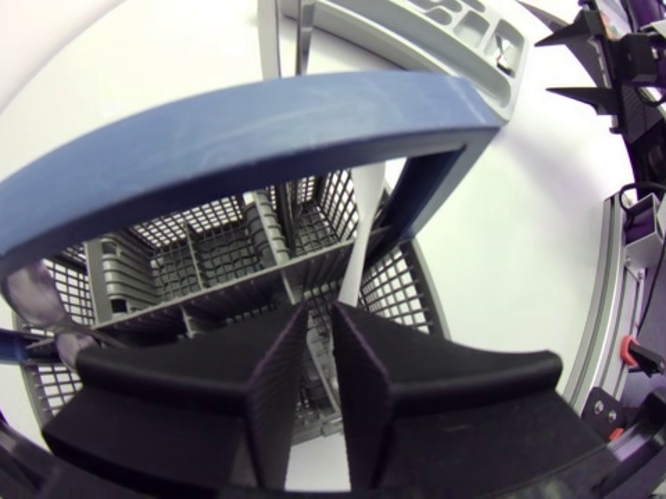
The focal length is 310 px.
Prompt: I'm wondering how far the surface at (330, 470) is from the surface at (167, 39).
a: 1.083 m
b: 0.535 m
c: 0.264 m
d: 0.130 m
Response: b

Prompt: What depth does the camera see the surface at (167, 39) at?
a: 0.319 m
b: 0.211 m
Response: a

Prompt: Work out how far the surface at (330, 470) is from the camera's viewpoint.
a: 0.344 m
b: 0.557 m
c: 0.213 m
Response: c

